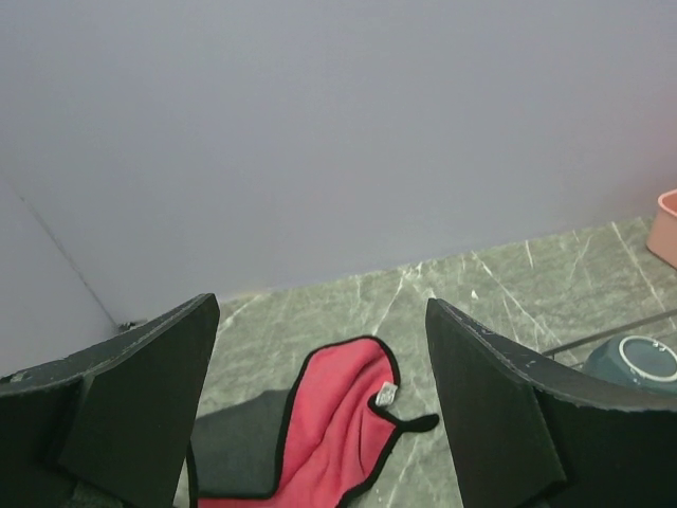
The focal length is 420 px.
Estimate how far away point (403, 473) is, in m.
0.440
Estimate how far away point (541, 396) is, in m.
0.066
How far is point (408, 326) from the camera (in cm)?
58.1
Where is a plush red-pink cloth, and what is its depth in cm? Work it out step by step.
Location: (342, 438)
Edge pixels: (289, 423), (369, 485)
Apparent span = sqrt((369 - 289)^2 + (485 - 423)^2) = 101 px
Real span ≈ 11.0 cm
Depth = focal length * real span / apparent span = 420 * 11.0 / 101 = 45.7 cm
